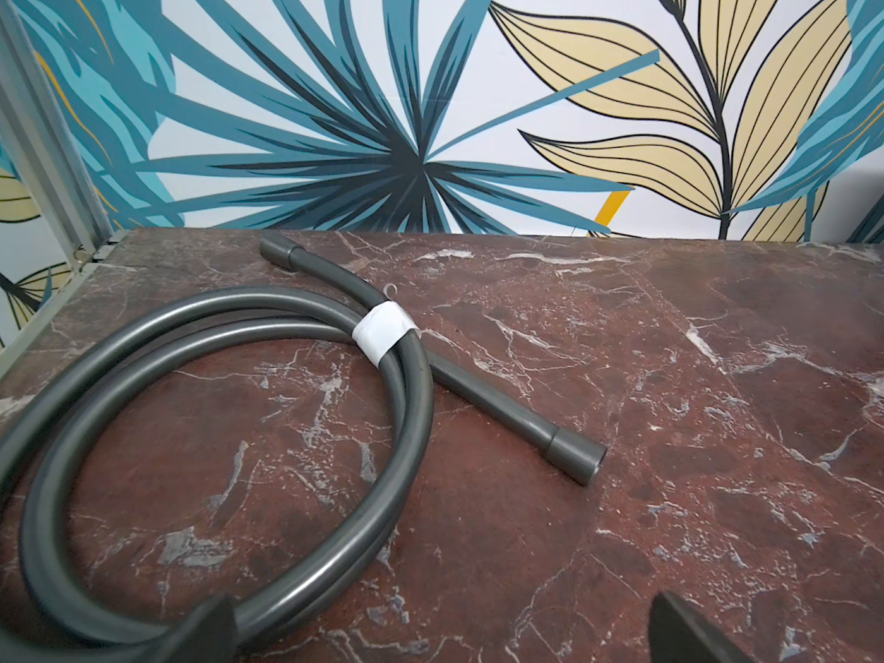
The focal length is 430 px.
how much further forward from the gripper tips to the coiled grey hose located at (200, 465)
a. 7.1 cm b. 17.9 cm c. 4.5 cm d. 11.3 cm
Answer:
d
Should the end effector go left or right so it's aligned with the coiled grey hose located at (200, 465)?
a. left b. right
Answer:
a
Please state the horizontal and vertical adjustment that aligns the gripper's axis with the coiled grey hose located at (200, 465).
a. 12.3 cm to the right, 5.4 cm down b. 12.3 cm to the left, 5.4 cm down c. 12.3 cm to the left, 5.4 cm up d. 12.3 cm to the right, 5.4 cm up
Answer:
b
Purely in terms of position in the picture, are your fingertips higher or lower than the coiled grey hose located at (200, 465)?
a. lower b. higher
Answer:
a
